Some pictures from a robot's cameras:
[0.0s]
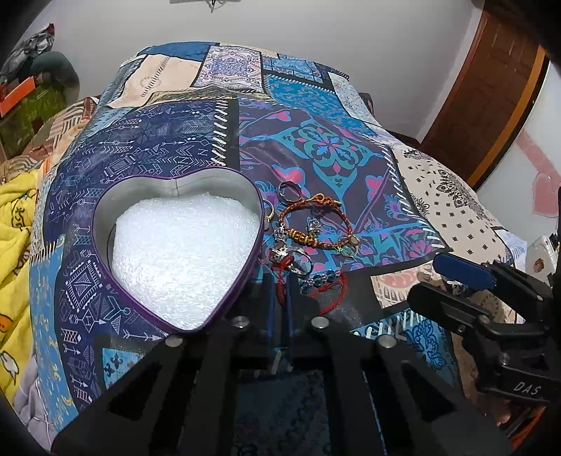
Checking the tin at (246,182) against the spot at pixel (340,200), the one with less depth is the tin at (246,182).
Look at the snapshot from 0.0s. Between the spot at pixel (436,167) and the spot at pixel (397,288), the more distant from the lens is the spot at pixel (436,167).
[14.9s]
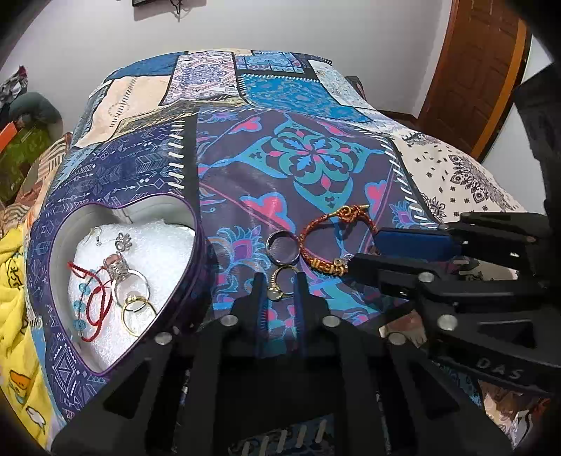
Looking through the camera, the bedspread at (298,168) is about 158 millimetres away.
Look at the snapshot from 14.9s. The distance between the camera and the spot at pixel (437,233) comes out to 98 millimetres.
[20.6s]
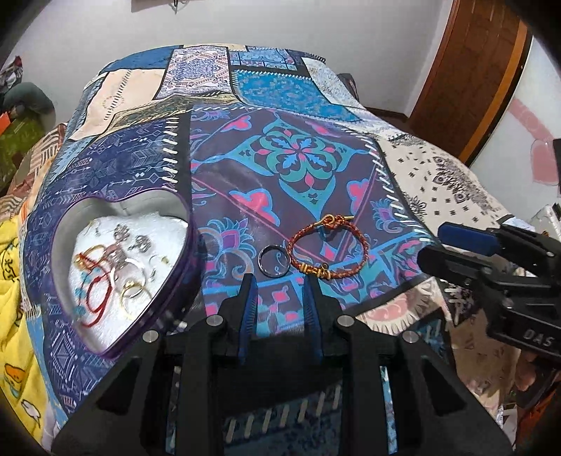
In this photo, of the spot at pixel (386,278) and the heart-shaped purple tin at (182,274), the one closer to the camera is the heart-shaped purple tin at (182,274).
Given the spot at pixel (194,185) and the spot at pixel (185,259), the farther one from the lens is the spot at pixel (194,185).
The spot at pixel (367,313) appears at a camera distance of 126 millimetres.
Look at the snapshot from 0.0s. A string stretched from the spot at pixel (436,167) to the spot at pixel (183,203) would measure 333 millimetres.
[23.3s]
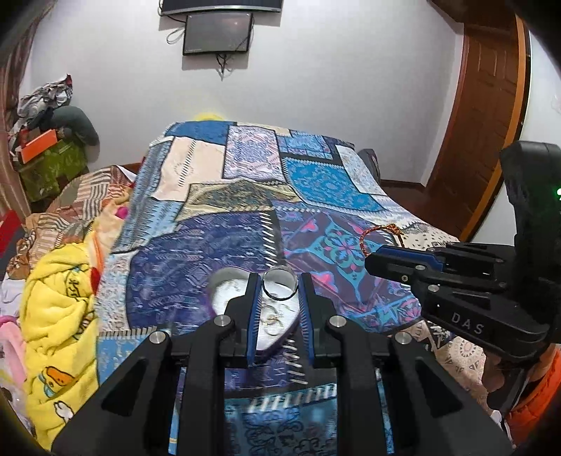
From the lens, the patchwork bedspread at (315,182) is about 602 millimetres away.
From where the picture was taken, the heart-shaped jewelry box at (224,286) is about 220 millimetres away.
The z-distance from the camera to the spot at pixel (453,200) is 1523 millimetres.
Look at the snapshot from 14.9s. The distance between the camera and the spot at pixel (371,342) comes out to 64 millimetres.
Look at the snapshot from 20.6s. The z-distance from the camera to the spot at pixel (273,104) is 335 millimetres.
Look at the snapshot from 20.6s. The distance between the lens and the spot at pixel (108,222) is 105 millimetres.
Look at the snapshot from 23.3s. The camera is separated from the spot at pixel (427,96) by 1341 millimetres.
